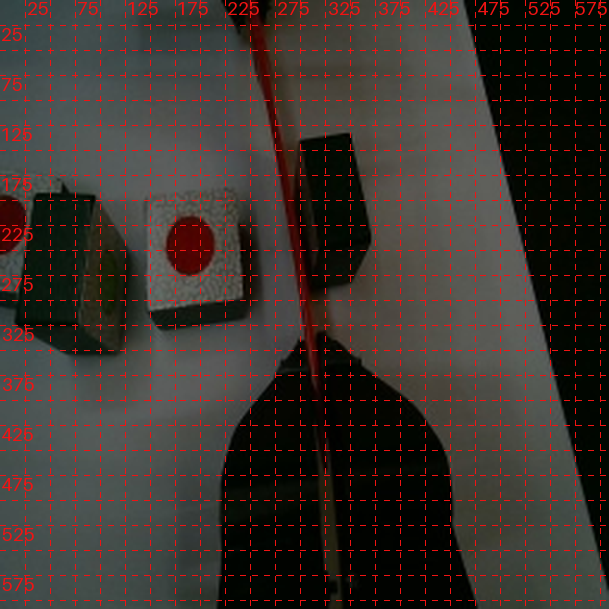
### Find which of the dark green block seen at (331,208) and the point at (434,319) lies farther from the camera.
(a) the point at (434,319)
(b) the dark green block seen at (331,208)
a

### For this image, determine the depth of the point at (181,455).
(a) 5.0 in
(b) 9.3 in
a

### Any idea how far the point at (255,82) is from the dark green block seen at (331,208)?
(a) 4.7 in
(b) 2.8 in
b

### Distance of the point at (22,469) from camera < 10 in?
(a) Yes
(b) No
a

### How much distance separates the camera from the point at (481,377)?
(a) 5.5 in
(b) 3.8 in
a

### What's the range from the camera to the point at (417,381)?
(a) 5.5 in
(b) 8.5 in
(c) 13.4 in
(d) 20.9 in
a

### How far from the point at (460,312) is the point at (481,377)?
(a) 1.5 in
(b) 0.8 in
b

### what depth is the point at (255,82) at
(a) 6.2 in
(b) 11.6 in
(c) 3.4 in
a

